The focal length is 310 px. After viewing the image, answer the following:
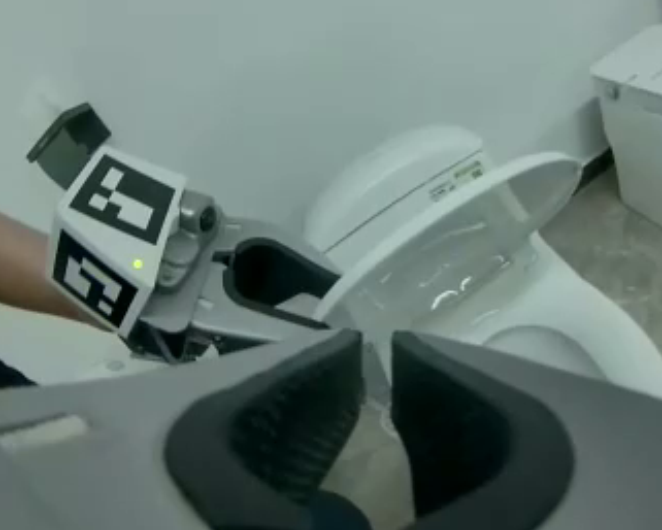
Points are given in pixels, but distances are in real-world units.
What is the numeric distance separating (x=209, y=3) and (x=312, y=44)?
9.92 inches

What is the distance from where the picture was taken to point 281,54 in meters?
0.593

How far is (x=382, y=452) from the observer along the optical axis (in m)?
0.943

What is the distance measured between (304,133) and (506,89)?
580 mm

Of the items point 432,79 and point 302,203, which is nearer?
point 432,79

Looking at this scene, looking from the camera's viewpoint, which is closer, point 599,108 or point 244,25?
point 244,25

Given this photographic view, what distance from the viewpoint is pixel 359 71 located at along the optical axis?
63.0cm

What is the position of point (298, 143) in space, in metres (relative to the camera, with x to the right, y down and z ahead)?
(-0.088, -0.296, 0.731)

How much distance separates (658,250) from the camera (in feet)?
2.124

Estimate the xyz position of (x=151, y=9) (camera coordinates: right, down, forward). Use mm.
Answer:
(-425, -525, 498)

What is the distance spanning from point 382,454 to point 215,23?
4.072 feet

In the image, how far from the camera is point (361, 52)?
0.603 metres

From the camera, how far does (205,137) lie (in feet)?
2.289

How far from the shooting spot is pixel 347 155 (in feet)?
2.505

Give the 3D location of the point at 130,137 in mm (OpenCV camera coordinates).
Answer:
(-508, -286, 676)

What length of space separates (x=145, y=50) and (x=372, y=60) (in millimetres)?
536

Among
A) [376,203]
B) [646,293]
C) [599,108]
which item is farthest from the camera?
[599,108]

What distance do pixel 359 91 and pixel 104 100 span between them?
0.635 m

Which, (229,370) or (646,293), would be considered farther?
(646,293)

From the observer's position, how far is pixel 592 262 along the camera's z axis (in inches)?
31.00

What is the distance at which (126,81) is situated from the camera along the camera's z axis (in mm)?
592

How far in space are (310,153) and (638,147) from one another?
903 mm

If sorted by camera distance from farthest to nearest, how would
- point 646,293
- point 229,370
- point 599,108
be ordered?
point 599,108 → point 646,293 → point 229,370
